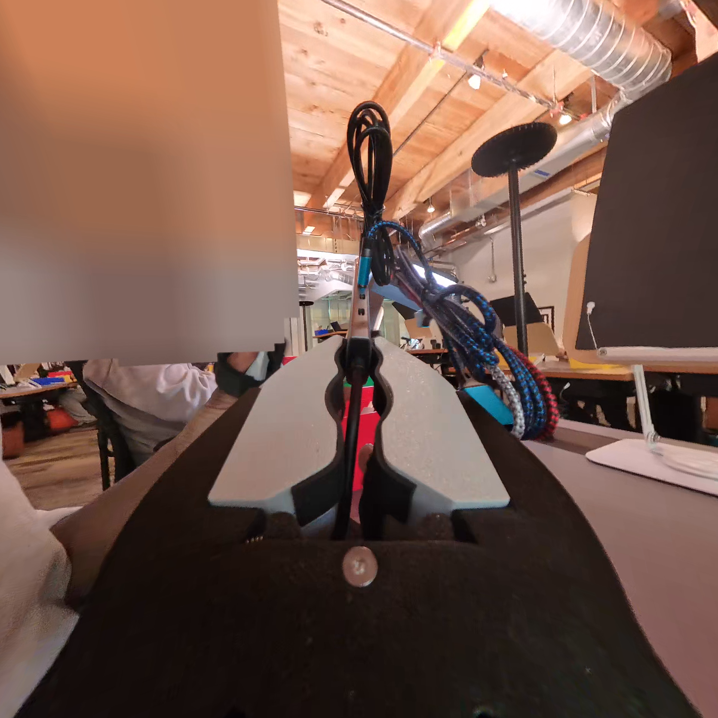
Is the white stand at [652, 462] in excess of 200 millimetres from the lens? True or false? true
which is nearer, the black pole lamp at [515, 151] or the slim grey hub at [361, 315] the slim grey hub
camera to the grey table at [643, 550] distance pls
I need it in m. 0.259 metres
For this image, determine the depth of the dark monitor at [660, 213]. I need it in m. 0.439 metres
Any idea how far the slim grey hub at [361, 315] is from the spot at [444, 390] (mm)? 58 millimetres
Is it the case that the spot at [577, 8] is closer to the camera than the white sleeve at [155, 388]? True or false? false
